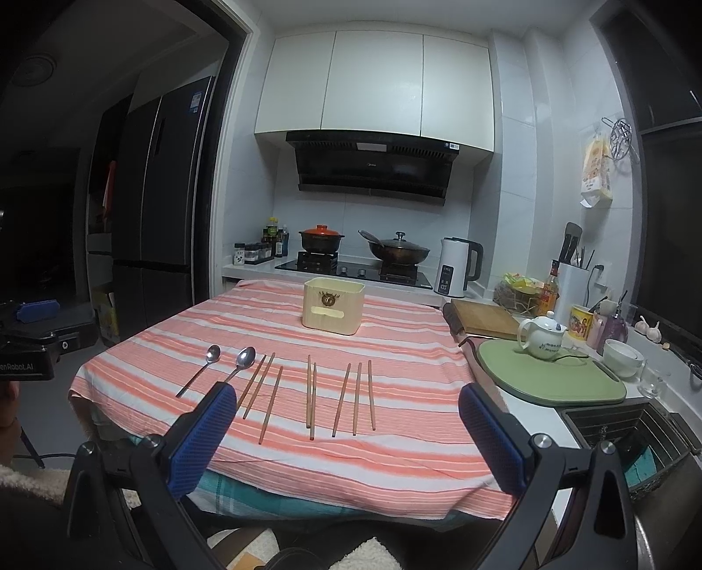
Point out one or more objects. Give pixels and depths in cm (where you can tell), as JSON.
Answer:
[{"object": "spoons", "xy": [200, 371], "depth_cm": 48.4}, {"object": "sink", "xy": [631, 434]}]

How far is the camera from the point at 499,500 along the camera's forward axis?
0.239 m

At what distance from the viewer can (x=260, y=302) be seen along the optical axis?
0.942 m

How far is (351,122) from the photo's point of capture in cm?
112.6

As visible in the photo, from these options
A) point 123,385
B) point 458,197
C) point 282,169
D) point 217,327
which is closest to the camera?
point 123,385

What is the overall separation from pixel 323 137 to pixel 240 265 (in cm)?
78.0

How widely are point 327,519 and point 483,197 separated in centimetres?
149.4

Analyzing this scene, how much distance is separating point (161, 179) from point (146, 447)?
1.578 meters

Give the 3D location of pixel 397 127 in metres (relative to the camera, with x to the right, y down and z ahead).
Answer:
(0.249, -0.857, 1.099)

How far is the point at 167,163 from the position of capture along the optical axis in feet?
3.520

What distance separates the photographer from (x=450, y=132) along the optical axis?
1.058m

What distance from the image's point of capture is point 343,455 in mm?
330

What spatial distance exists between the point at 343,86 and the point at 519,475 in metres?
1.558

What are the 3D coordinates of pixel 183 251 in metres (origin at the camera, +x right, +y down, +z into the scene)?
(-0.829, -0.262, 1.179)

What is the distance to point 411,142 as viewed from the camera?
3.674ft

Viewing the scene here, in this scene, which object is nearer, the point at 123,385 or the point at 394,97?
the point at 123,385

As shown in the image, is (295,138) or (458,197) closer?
(295,138)

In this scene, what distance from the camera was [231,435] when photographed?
0.335m
